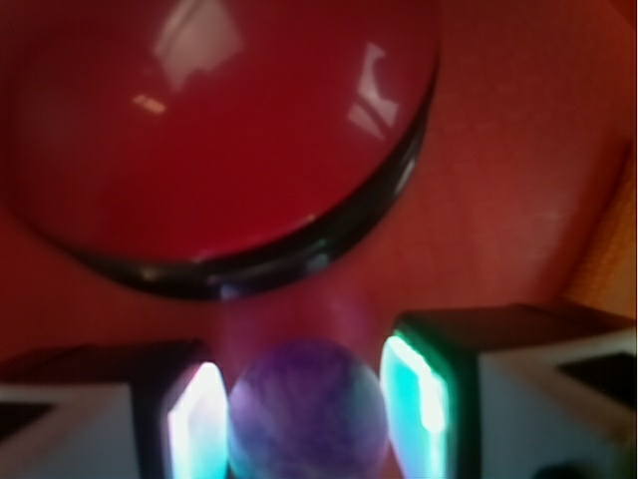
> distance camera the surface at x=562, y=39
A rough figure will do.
9 centimetres
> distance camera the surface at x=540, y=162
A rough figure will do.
9 centimetres
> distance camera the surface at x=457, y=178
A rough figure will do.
9 centimetres
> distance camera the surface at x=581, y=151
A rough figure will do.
9 centimetres
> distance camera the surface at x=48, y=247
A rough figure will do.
8 centimetres
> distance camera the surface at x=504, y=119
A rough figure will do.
9 centimetres
